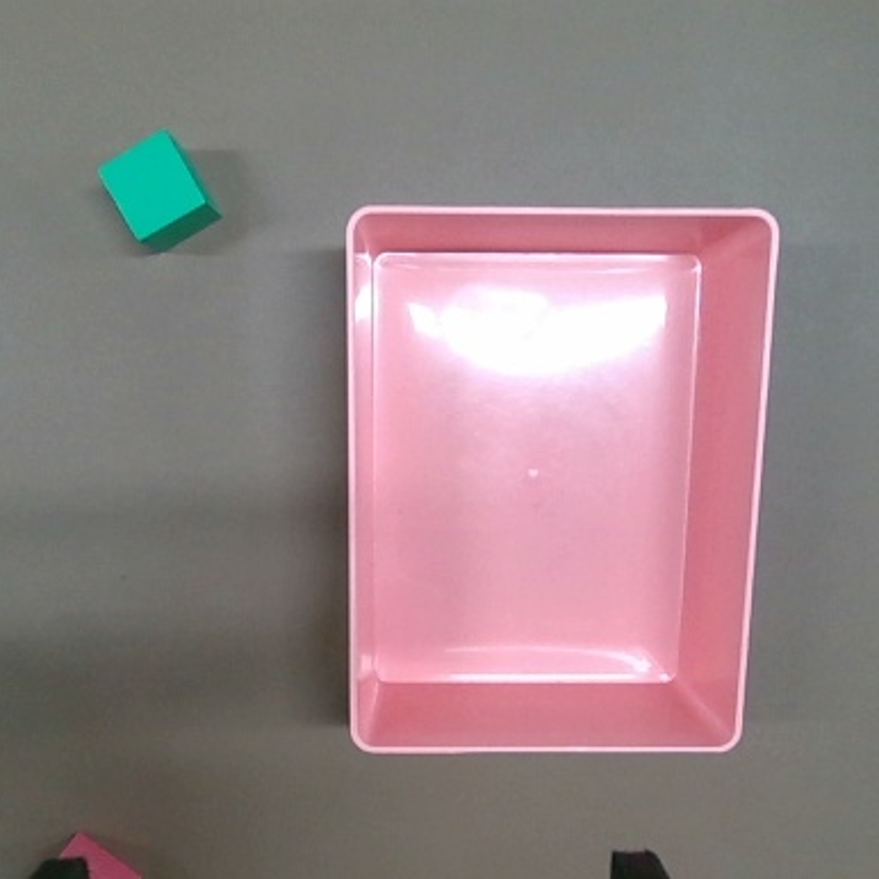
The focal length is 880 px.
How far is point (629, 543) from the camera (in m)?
0.62
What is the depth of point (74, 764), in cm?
65.2
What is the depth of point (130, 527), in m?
0.62
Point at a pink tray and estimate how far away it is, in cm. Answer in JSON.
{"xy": [559, 365], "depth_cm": 59.5}
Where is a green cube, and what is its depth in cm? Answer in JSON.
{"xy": [155, 187], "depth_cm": 53.1}
